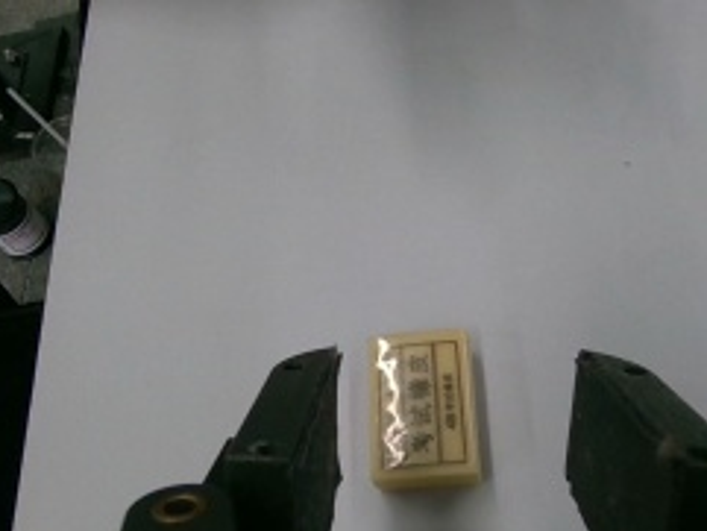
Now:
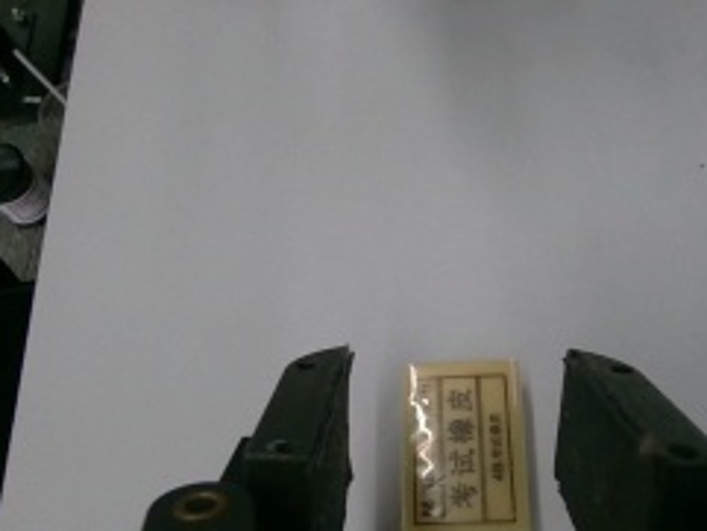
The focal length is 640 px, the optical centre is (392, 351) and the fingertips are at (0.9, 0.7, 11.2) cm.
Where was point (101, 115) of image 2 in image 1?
[102, 136]
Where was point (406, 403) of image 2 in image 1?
[374, 368]
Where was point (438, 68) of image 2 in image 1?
[401, 86]
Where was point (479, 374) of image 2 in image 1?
[434, 341]
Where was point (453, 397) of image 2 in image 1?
[412, 361]
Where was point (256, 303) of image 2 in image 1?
[245, 302]
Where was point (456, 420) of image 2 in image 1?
[415, 380]
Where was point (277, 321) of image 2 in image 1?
[263, 315]
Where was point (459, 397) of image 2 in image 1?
[418, 361]
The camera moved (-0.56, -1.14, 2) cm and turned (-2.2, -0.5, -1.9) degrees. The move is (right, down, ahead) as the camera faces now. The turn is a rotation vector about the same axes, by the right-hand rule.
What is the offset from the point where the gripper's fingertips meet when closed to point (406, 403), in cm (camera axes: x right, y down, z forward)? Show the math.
Same point in image 1: (374, 368)
Lens distortion: small
Corrected for the turn = (374, 368) rotated by (2.2, 0.5, 1.9) degrees = (379, 343)
Disparity in y = 343 - 403 = -60 px
Pixels from centre = 343 - 351 = -8 px
Depth = (focal length × move down - pixels from centre × move ahead) / disparity = (640 × (-1.14) - (-8) × 2) / (-60) = (-729.6 - (-16)) / (-60) = -713.6 / (-60) = 11.9 cm
Right of the camera = (x - centre x) × depth / focal length = (406 - 392) × 11.9 / 640 = 0.3 cm
Down from the camera = (y - centre y) × depth / focal length = (403 - 351) × 11.9 / 640 = 1.0 cm
From the fingertips = (right, down, depth) - fingertips = (0.3, 1.0, 11.9) - (0.9, 0.7, 11.2) = (-0.6, 0.3, 0.7) cm
Between the fingers? maybe
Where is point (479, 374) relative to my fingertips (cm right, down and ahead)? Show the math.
Same point in image 1: (434, 341)
Lens distortion: small
Corrected for the turn = (434, 341) rotated by (2.2, 0.5, 1.9) degrees = (440, 318)
Disparity in y = 318 - 374 = -56 px
Pixels from centre = 318 - 351 = -33 px
Depth = (focal length × move down - pixels from centre × move ahead) / disparity = (640 × (-1.14) - (-33) × 2) / (-56) = (-729.6 - (-66)) / (-56) = -663.6 / (-56) = 11.8 cm
Right of the camera = (x - centre x) × depth / focal length = (479 - 392) × 11.8 / 640 = 1.6 cm
Down from the camera = (y - centre y) × depth / focal length = (374 - 351) × 11.8 / 640 = 0.4 cm
From the fingertips = (right, down, depth) - fingertips = (1.6, 0.4, 11.8) - (0.9, 0.7, 11.2) = (0.7, -0.3, 0.6) cm
Between the fingers? maybe
